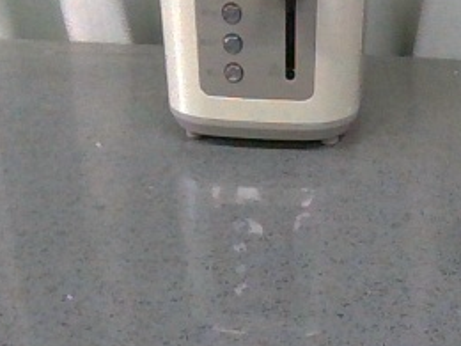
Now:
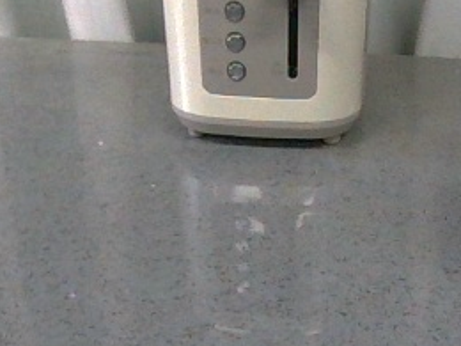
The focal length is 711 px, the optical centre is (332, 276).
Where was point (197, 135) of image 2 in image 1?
[195, 137]
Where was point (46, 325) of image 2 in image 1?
[44, 327]
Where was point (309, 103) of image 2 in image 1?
[306, 105]
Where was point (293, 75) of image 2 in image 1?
[290, 76]
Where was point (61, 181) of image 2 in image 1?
[58, 183]
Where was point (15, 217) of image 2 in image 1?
[12, 219]
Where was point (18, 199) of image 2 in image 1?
[16, 201]
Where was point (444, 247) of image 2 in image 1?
[441, 248]
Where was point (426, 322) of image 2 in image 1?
[423, 323]
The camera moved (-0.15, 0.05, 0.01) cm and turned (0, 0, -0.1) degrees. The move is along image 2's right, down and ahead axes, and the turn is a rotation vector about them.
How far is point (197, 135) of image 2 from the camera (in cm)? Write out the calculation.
Same point in image 1: (195, 137)
Lens distortion: small
Without the rotation = (195, 137) rotated by (0, 0, 0.1) degrees = (195, 137)
Disparity in x = 195 - 197 = -2 px, too small to triangulate
Depth by eye ~ 56.8 cm
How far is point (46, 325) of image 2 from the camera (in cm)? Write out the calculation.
Same point in image 1: (44, 327)
Lens distortion: small
Without the rotation = (44, 327) rotated by (0, 0, 0.1) degrees = (44, 326)
Disparity in x = 44 - 46 = -2 px, too small to triangulate
Depth by eye ~ 35.6 cm
